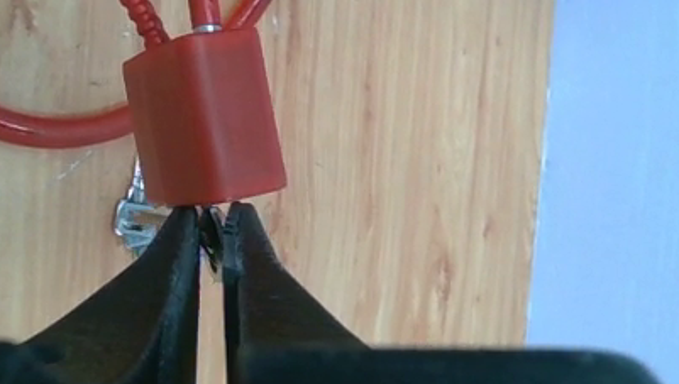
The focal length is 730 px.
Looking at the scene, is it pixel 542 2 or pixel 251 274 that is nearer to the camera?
pixel 251 274

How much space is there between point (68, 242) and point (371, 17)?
24.3cm

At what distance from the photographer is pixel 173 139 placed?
0.416 ft

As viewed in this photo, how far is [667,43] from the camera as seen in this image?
60.9 cm

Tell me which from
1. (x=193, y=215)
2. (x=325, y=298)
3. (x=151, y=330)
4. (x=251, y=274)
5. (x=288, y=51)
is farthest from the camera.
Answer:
(x=325, y=298)

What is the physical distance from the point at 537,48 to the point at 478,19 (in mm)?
102

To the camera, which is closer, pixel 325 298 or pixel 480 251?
pixel 325 298

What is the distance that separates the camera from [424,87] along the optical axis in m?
0.514

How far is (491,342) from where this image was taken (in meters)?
0.637

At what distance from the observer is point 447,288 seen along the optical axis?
22.48 inches

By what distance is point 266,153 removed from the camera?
12.9 centimetres

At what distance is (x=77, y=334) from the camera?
0.263ft

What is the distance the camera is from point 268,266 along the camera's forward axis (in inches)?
4.24

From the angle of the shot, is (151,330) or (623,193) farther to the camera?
(623,193)

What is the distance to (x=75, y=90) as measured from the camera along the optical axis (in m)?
0.302

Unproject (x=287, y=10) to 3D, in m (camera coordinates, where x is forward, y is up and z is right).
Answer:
(0.398, 0.101, -0.029)

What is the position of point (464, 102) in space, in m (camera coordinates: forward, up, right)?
(0.558, 0.068, 0.092)

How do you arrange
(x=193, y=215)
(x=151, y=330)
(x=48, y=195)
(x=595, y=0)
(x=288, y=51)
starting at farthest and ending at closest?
(x=595, y=0) → (x=288, y=51) → (x=48, y=195) → (x=193, y=215) → (x=151, y=330)

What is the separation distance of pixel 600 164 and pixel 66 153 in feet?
1.571

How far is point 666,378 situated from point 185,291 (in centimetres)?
60.3

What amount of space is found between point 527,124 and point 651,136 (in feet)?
0.310

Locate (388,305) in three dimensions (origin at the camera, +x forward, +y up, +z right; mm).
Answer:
(511, -76, 31)

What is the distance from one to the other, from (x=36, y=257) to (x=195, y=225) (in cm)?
20.2
